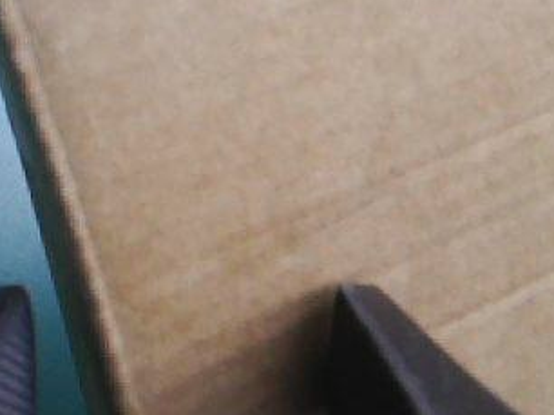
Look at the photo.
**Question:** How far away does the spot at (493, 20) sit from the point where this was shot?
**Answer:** around 12.9 centimetres

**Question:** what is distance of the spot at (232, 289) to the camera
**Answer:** around 11.6 centimetres

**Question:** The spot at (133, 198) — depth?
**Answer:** around 10.7 centimetres

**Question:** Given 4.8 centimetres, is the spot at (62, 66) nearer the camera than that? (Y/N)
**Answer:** N

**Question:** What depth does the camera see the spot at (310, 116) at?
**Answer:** around 11.7 centimetres

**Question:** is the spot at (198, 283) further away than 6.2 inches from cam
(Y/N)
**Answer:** N

